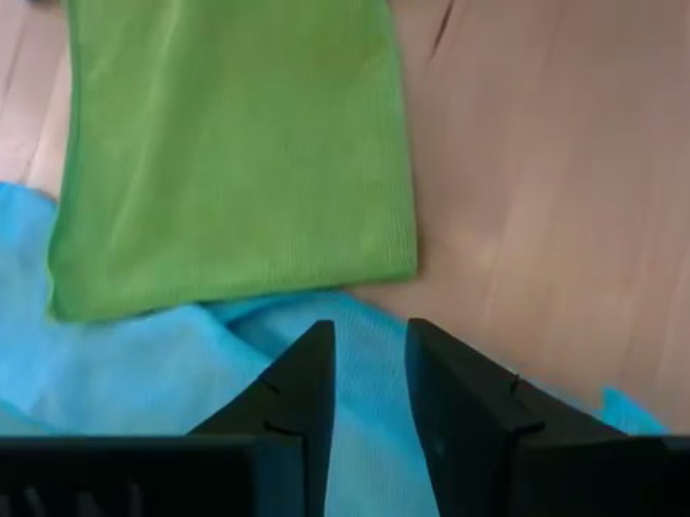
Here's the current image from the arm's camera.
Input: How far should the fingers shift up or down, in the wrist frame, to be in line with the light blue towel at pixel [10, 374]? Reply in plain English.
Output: Go 9.2cm down.
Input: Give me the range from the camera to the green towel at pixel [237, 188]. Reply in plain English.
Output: I'd say 22.3cm.
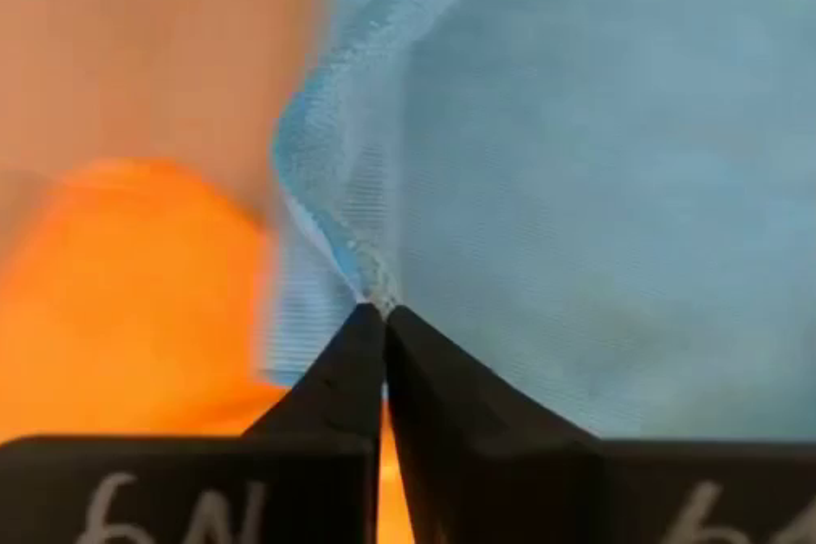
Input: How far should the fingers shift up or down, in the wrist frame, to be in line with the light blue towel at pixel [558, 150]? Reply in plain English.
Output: Go 1.7cm up.
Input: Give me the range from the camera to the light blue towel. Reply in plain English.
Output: I'd say 23.5cm.
